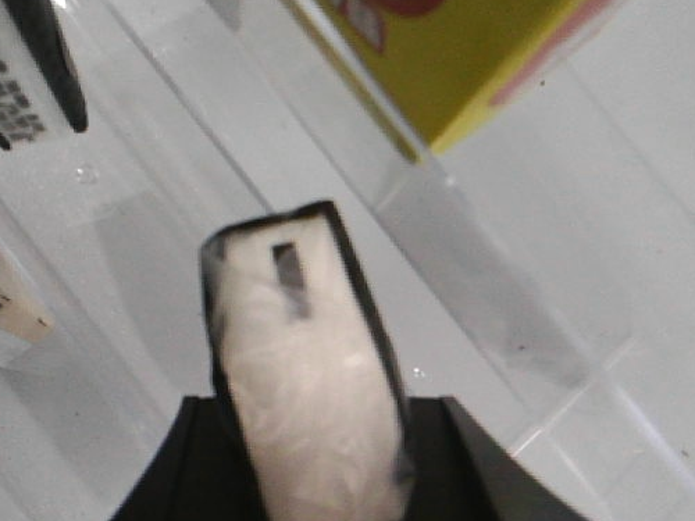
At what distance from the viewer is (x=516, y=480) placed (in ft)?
0.29

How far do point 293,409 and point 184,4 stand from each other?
23.1 cm

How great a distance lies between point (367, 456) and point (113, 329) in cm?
17.6

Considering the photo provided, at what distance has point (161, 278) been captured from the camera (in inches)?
9.86

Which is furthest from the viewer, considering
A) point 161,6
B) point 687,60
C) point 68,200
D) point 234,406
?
point 687,60

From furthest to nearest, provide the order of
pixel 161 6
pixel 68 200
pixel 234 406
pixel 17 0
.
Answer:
pixel 161 6 > pixel 68 200 > pixel 17 0 > pixel 234 406

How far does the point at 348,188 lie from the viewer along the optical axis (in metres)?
0.28

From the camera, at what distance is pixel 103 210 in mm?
250

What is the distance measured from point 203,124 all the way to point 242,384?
0.20m

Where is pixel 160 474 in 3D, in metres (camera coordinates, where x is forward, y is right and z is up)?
(0.092, -0.026, -0.029)

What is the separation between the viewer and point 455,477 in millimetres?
97

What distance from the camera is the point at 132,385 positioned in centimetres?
24.1

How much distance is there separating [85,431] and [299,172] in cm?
12.5

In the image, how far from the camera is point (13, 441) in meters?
0.23

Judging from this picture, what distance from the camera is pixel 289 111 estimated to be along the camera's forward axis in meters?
0.28

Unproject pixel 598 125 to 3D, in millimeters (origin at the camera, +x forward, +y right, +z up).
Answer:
(313, 111, 60)

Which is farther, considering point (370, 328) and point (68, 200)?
point (68, 200)

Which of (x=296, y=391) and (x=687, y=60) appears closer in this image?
(x=296, y=391)

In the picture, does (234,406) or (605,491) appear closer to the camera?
(234,406)

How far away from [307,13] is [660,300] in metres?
0.21

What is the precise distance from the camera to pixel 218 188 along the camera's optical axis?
0.864ft

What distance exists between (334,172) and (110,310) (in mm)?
102

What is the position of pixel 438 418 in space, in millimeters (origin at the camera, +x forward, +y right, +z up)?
(110, 14, -25)
